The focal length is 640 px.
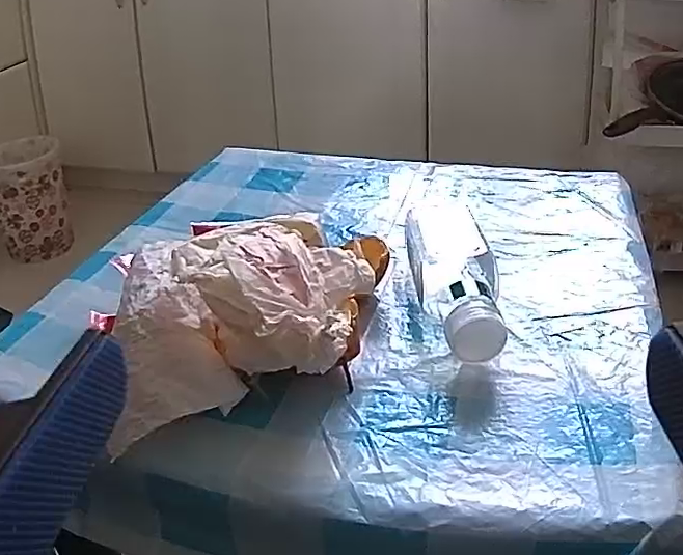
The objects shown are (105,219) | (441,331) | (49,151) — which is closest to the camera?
(441,331)

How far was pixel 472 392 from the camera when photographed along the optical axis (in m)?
0.412

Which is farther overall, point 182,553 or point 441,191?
point 441,191

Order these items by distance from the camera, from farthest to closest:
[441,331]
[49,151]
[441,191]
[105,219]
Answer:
1. [105,219]
2. [49,151]
3. [441,191]
4. [441,331]

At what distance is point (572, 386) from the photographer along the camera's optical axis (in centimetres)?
40.2

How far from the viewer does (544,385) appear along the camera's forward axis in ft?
1.333

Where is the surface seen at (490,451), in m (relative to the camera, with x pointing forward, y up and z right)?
(0.361, -0.105, 0.085)

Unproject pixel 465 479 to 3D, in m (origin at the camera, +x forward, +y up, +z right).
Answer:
(0.343, -0.116, 0.067)

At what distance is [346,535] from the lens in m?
0.335

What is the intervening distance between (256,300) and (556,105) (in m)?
1.150

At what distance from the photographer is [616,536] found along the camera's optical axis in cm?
29.1

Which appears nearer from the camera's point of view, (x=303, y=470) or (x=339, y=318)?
(x=303, y=470)

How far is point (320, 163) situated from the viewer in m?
0.767

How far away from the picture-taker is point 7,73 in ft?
4.951

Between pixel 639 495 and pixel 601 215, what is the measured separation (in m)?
0.365

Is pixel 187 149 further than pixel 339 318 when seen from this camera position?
Yes

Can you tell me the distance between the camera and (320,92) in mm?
1453

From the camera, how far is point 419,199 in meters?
0.666

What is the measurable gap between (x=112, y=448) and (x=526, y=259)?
0.374 metres

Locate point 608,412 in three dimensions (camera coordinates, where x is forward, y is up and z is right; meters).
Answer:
(0.374, -0.091, 0.165)

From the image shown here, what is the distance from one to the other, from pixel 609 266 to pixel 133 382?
39.8 centimetres

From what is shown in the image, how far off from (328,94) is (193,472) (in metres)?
1.220

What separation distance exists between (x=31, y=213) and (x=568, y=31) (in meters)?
1.286
